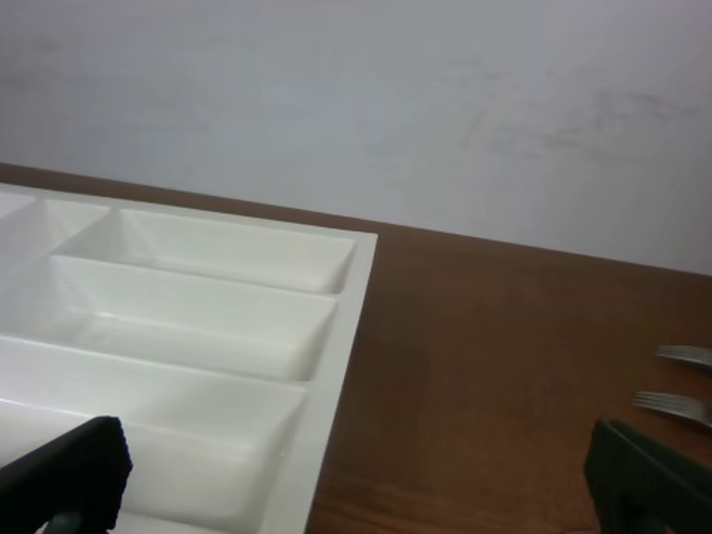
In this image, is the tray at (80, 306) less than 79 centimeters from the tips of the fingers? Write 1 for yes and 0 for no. 1
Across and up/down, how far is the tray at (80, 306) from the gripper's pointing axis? 23.0 centimeters to the left; 12.7 centimeters down
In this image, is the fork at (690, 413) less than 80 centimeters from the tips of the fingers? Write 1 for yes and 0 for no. 1
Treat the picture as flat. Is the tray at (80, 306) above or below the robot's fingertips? above
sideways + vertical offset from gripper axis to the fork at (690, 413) 24.6 centimeters to the right; 17.2 centimeters down
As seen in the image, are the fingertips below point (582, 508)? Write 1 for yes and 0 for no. 0
